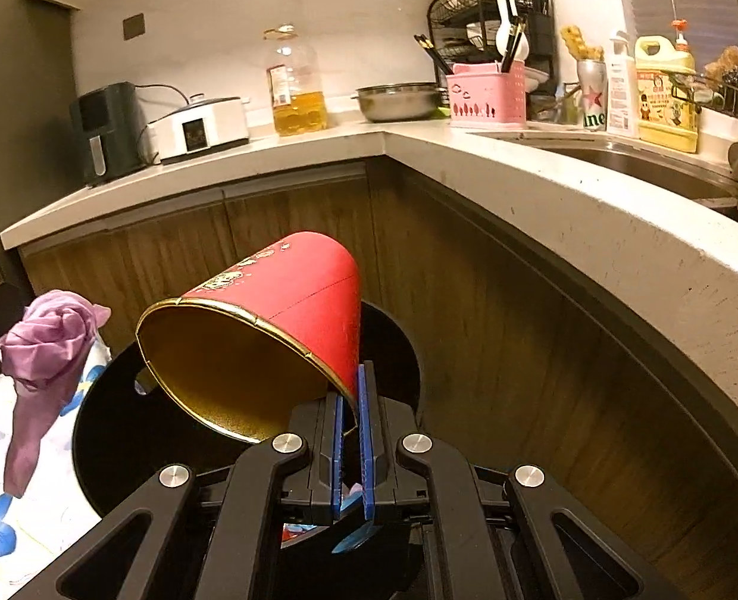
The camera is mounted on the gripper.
Checking: how far is the black bin at (122, 436) from my camera right now? Answer: Its depth is about 206 millimetres.
Pixel (210, 346) — depth? Answer: Looks like 141 millimetres.
Where along the depth axis is pixel (400, 132), counting from the camera? Answer: 566 millimetres from the camera.
If I'm looking through this camera, how far away is pixel (177, 28)? Answer: Looks like 842 millimetres.
